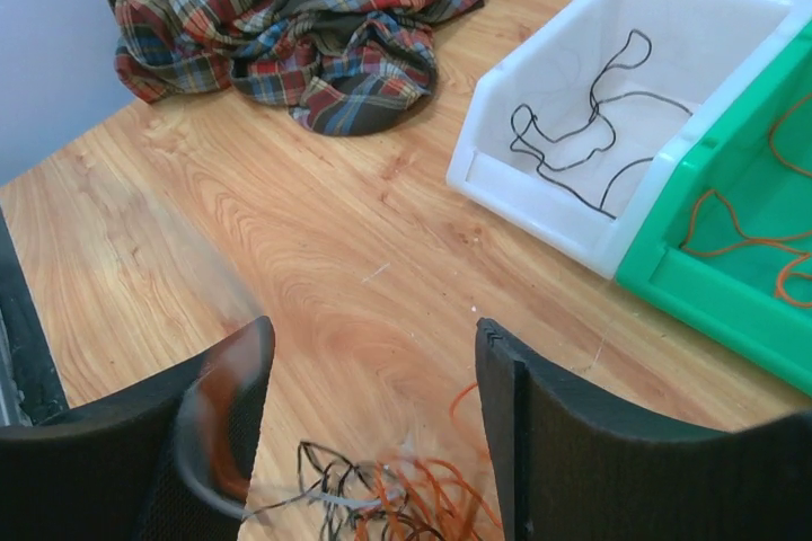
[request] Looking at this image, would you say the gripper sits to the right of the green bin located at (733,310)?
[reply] no
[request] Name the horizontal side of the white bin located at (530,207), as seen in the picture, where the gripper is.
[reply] left
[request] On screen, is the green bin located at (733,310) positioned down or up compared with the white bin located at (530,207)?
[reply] down
